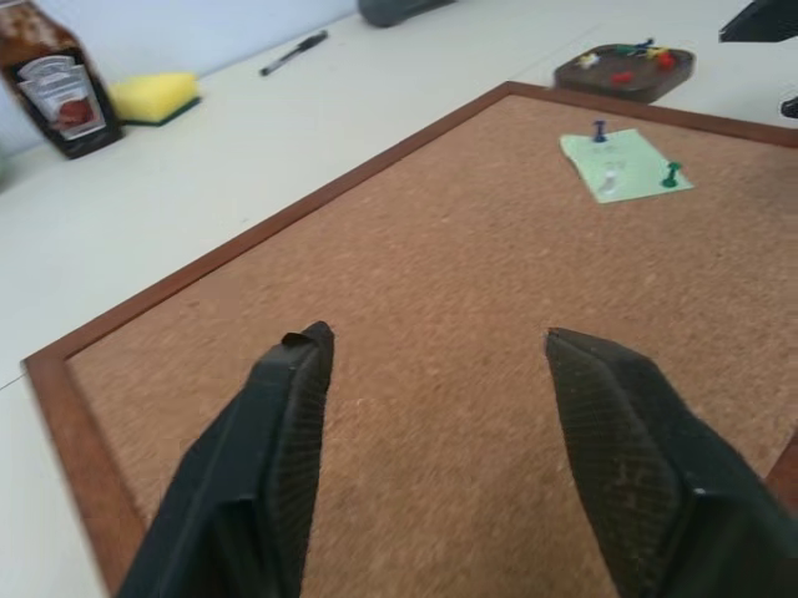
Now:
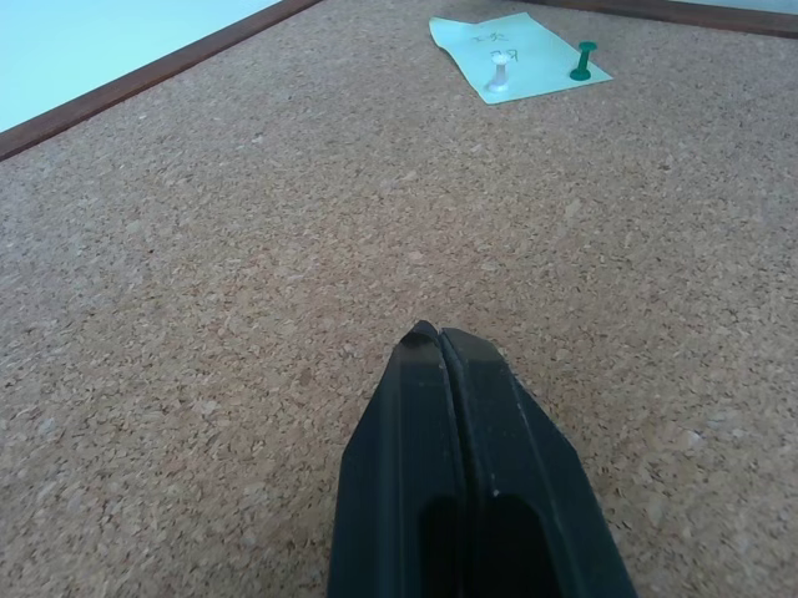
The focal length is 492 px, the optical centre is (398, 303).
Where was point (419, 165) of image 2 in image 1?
[551, 245]
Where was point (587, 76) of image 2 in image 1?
[674, 184]
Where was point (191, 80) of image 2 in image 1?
[395, 174]
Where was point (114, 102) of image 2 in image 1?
[347, 188]
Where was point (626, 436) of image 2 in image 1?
hidden
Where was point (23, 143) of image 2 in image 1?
[297, 214]
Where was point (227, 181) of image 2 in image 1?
[429, 247]
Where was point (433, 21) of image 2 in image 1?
[563, 135]
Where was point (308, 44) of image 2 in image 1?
[473, 149]
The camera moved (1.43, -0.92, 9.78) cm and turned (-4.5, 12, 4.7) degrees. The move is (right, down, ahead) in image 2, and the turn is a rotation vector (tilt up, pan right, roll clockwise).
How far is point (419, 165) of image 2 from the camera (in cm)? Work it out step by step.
Match in image 1: (551, 245)
Lens distortion: small
Without the rotation = (551, 245) rotated by (4.5, -12, -4.7) degrees = (438, 201)
Disparity in y = 201 − 165 = 36 px
Pixels from centre = 201 − 303 = -102 px
Depth = (focal length × move down − pixels from centre × move ahead) / disparity = (492 × (-0.92) − (-102) × 9.78) / 36 = (-452.64 − (-997.56)) / 36 = 544.92 / 36 = 15.1 cm
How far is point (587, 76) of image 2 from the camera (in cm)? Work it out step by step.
Match in image 1: (674, 184)
Lens distortion: small
Without the rotation = (674, 184) rotated by (4.5, -12, -4.7) degrees = (545, 137)
Disparity in y = 137 − 76 = 61 px
Pixels from centre = 137 − 303 = -166 px
Depth = (focal length × move down − pixels from centre × move ahead) / disparity = (492 × (-0.92) − (-166) × 9.78) / 61 = (-452.64 − (-1623.48)) / 61 = 1170.84 / 61 = 19.2 cm
